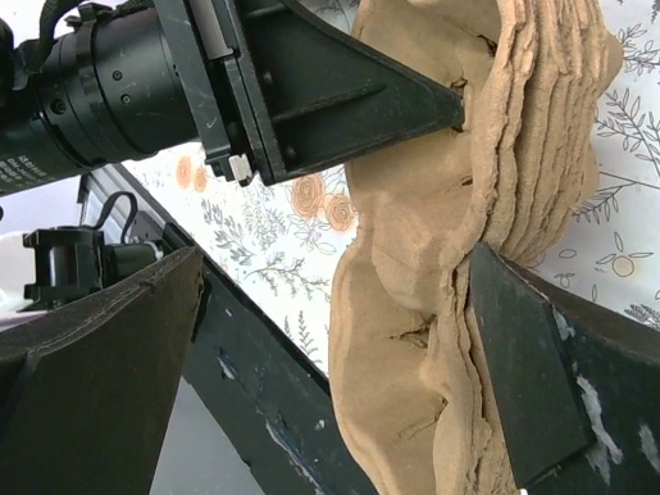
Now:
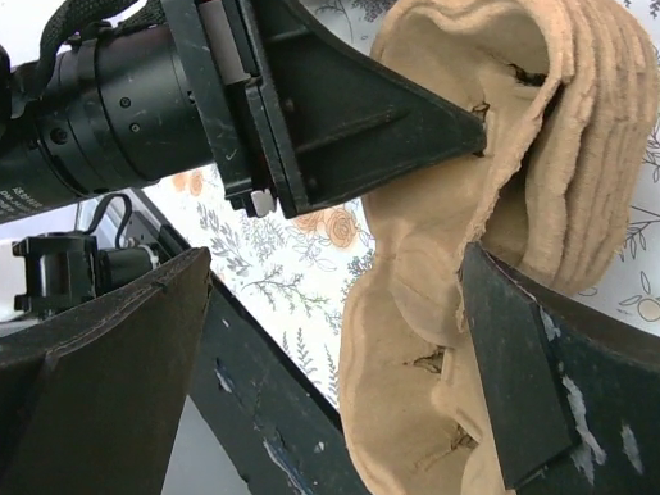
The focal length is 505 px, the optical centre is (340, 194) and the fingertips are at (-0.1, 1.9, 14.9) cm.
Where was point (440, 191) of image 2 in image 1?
[421, 166]
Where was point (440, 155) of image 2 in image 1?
[417, 129]
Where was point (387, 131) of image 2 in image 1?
[365, 105]
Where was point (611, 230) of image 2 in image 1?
[565, 185]
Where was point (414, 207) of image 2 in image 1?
[396, 181]
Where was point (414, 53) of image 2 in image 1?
[391, 31]
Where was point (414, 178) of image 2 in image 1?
[394, 153]
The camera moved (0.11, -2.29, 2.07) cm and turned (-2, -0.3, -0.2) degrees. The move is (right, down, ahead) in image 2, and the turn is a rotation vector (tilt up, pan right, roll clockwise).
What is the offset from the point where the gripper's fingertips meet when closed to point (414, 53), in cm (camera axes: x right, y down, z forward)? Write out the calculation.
Same point in image 1: (391, 31)
Lens distortion: small
With the camera's turn undone = (391, 31) rotated by (2, 0.3, 0.2) degrees = (395, 11)
Disparity in y = 11 − 53 = -42 px
Pixels from centre = 11 − 194 = -183 px
Depth = (focal length × move down − pixels from centre × move ahead) / disparity = (505 × (-2.29) − (-183) × 2.07) / (-42) = (-1156.45 − (-378.81)) / (-42) = -777.64 / (-42) = 18.5 cm
Right of the camera = (x − centre x) × depth / focal length = (414 − 340) × 18.5 / 505 = 2.7 cm
Down from the camera = (y − centre y) × depth / focal length = (53 − 194) × 18.5 / 505 = -5.2 cm
From the fingertips = (right, down, depth) − fingertips = (2.7, -5.2, 18.5) − (-0.1, 1.9, 14.9) = (2.8, -7.1, 3.6) cm
Would closing now pinch that exact spot? no
